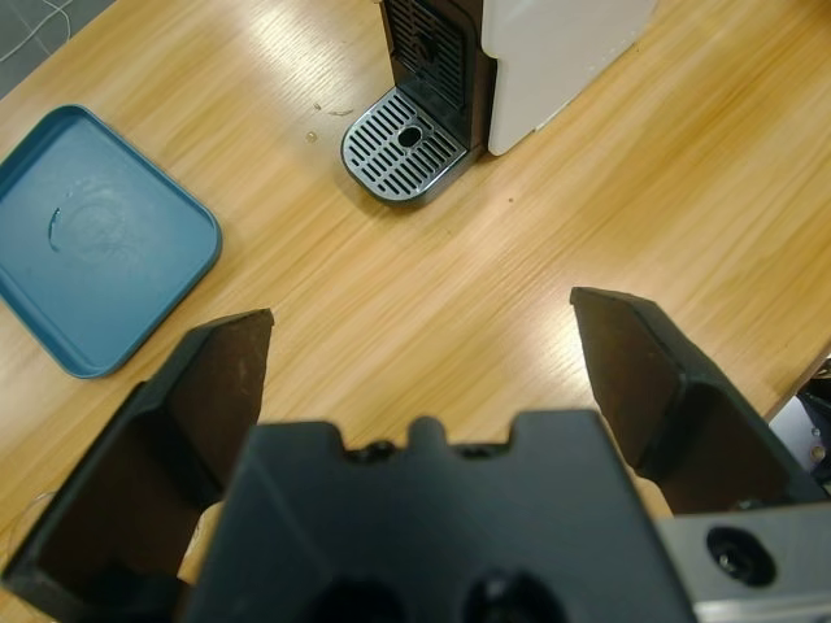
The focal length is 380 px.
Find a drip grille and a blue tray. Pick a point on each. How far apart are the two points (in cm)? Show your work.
Drip grille: at (407, 144), depth ~ 30.0 cm
Blue tray: at (92, 248), depth ~ 32.9 cm
Offset across the image ~ 28.2 cm
Depth offset = 32.9 - 30.0 = 2.9 cm
Total distance = sqrt(offset across the image**2 + depth offset**2) = sqrt(28.2**2 + 2.9**2) = 28.3 cm
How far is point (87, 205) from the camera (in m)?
0.336
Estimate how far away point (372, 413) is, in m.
0.289
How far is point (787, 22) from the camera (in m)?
0.319
